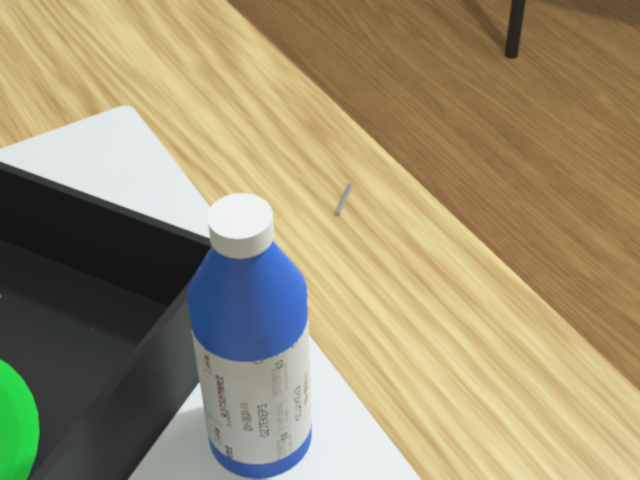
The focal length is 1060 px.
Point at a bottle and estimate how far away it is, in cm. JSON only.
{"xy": [251, 343], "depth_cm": 50.9}
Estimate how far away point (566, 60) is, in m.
2.213
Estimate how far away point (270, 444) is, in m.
0.570
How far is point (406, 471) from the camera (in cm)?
59.4
